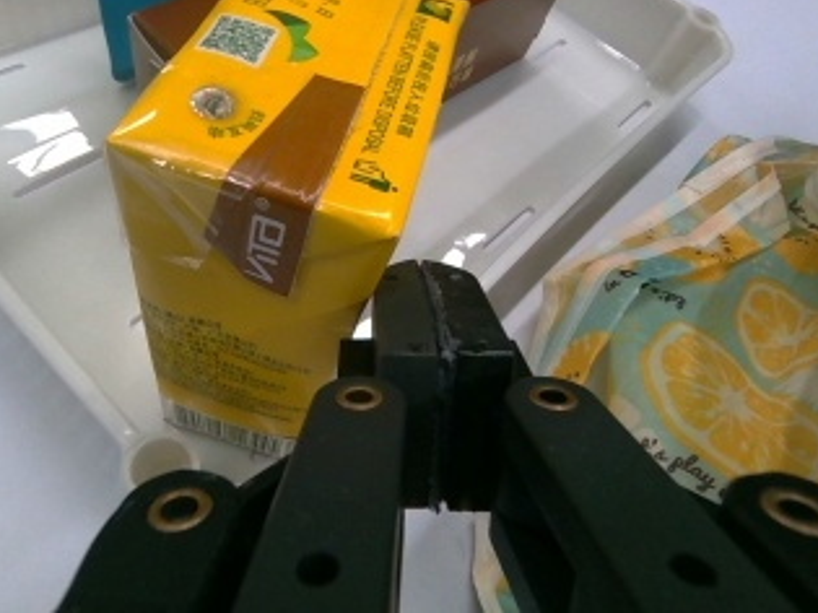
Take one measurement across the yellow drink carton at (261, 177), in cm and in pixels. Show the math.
True size ≈ 4.7 cm
Opposite edges: (121, 121), (398, 233)
Apparent size = √((398 − 121)² + (233 − 121)²) = 299 px
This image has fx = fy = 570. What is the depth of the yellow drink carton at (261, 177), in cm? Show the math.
Distance = focal length × true size / apparent size = 570 × 4.7 / 299 = 9.0 cm
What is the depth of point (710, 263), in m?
0.179
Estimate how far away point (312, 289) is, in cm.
8.9
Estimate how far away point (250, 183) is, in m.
0.087
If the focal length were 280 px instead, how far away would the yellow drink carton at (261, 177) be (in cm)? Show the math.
Distance = focal length × true size / apparent size = 280 × 4.7 / 299 = 4.4 cm
